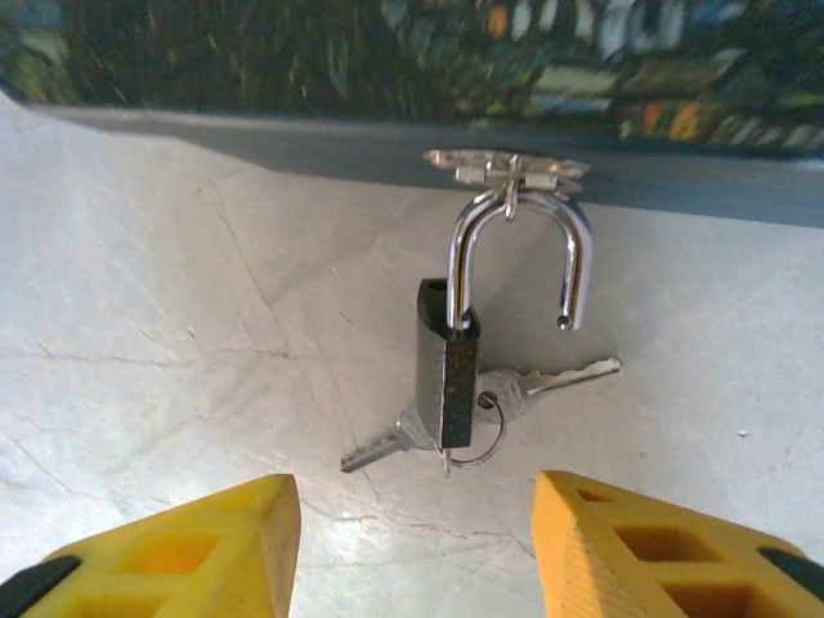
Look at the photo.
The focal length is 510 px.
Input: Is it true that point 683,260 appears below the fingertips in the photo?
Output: no
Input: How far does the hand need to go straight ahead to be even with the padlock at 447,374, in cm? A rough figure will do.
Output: approximately 2 centimeters
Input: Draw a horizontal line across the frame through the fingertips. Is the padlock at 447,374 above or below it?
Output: above
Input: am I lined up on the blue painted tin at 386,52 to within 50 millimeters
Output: no
